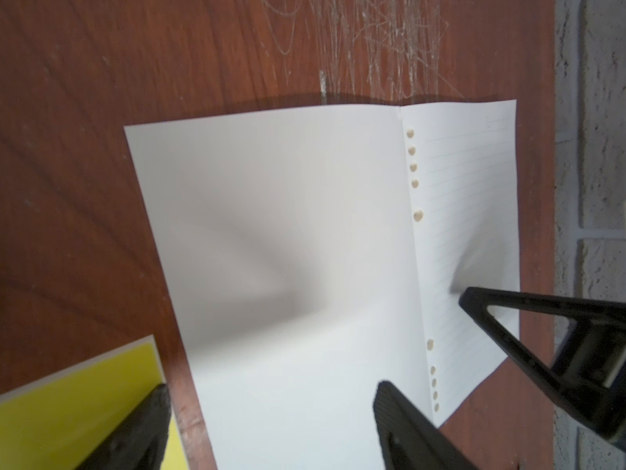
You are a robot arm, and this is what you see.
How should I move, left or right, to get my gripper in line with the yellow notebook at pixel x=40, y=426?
That's left.

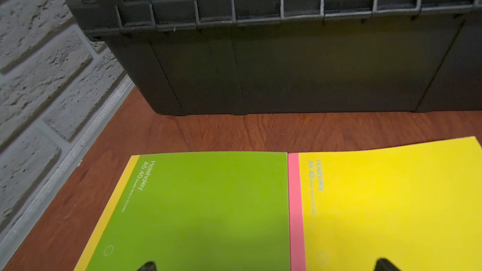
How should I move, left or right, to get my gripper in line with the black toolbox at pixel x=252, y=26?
That's left.

